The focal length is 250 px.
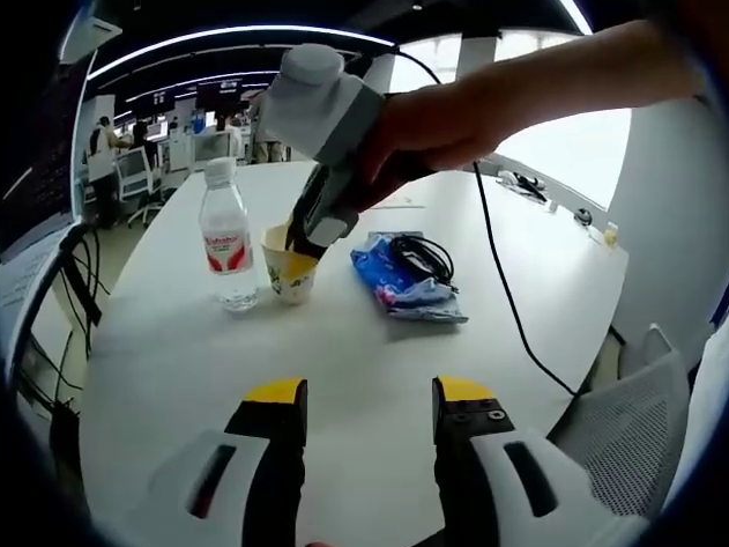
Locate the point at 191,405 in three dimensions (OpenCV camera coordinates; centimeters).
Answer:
(-16.7, 12.6, 16.4)

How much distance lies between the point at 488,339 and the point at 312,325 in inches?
8.79

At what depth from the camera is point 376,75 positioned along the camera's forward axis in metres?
4.04

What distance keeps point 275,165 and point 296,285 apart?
83.8 cm

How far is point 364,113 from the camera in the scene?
0.428ft

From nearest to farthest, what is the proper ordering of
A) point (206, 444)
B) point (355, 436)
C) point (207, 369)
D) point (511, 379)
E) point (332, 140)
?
point (206, 444) → point (332, 140) → point (355, 436) → point (207, 369) → point (511, 379)

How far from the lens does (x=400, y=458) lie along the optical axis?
0.16 m

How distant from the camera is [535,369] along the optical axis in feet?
0.79

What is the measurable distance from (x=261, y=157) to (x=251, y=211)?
2.56 metres

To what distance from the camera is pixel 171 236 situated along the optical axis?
0.39m

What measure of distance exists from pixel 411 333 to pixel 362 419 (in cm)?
12.3

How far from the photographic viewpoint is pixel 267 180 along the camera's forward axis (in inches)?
28.00

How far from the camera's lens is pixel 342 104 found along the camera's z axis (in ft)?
0.40

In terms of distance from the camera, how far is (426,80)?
3002mm

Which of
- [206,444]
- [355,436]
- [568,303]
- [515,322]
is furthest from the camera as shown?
[568,303]

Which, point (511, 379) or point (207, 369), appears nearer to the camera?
point (207, 369)

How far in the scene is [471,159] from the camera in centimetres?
15.2

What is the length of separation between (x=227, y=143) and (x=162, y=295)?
2225mm

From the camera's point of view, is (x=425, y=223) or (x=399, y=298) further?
(x=425, y=223)

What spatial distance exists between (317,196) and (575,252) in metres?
0.88

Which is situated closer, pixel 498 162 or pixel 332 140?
pixel 332 140

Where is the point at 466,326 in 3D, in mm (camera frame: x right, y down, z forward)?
(134, 70, 298)

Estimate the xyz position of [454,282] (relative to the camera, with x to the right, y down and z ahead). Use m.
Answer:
(0.146, 0.015, 0.376)
